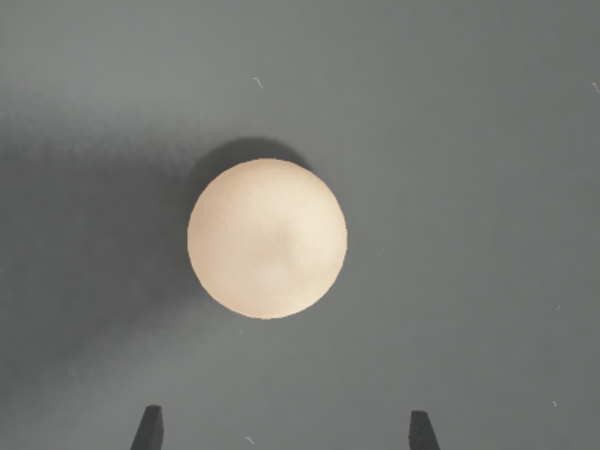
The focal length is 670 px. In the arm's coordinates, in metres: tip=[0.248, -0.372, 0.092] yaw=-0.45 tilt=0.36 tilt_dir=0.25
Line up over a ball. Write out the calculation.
Ball: pixel (267, 238)
Where the gripper would land: (204, 266)
Gap right in the image ≈ 0.019 m
Gap up in the image ≈ 0.012 m
Image right, in the arm's axes = (cos(yaw), sin(yaw)) = (cos(-0.45), sin(-0.45)) = (0.900, -0.435)
Image up, in the arm's axes = (-sin(yaw), cos(yaw)) = (0.435, 0.900)
Move = gap right × image right + gap up × image up = 0.019 × (0.900, -0.435) + 0.012 × (0.435, 0.900) = (0.022, 0.003) m
New position = tip + move = (0.248, -0.372) + (0.022, 0.003) = (0.270, -0.369) m
Distance to move = √(0.022² + 0.003²) = 0.022 m
Lined up already (within 0.02 m)? 0.022 ≥ 0.02, so no
